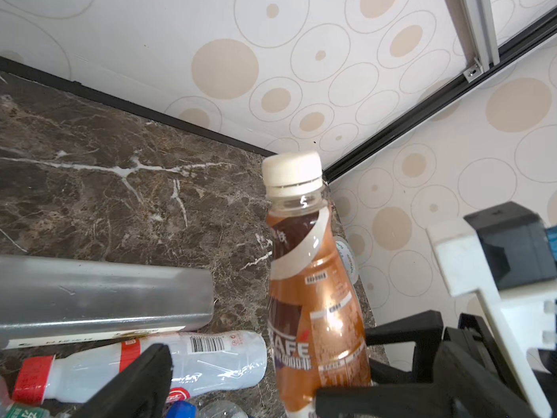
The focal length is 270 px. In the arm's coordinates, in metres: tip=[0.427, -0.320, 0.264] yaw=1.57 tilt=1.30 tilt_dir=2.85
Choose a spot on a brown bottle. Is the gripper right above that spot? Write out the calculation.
Brown bottle: pixel (316, 326)
Spot straight below the gripper: (82, 416)
Gap right in the image ≈ 0.037 m
Gap up in the image ≈ 0.025 m
Image right, in the arm's axes = (cos(yaw), sin(yaw)) = (cos(1.57), sin(1.57)) = (0.001, 1.000)
Image up, in the arm's axes = (-sin(yaw), cos(yaw)) = (-1.000, 0.001)
Move = gap right · image right + gap up · image up = 0.037 · (0.001, 1.000) + 0.025 · (-1.000, 0.001) = (-0.025, 0.037) m
New position = tip + move = (0.427, -0.320) + (-0.025, 0.037) = (0.402, -0.283) m
Length of the move = √((-0.025)² + 0.037²) = 0.045 m
Lined up (within 0.02 m)? 0.045 ≥ 0.02, so no
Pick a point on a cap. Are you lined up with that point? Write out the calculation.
Cap: pixel (292, 171)
Spot straight below the gripper: (82, 416)
Gap right in the image ≈ -0.014 m, after correcting for the viewing angle (in raw pixels, the point is right of the landing spot)
Gap up in the image ≈ 0.074 m
Image right, in the arm's axes = (cos(yaw), sin(yaw)) = (cos(1.57), sin(1.57)) = (0.001, 1.000)
Image up, in the arm's axes = (-sin(yaw), cos(yaw)) = (-1.000, 0.001)
Move = gap right · image right + gap up · image up = -0.014 · (0.001, 1.000) + 0.074 · (-1.000, 0.001) = (-0.074, -0.014) m
New position = tip + move = (0.427, -0.320) + (-0.074, -0.014) = (0.353, -0.334) m
Length of the move = √((-0.074)² + (-0.014)²) = 0.075 m
Lined up (within 0.02 m)? 0.075 ≥ 0.02, so no
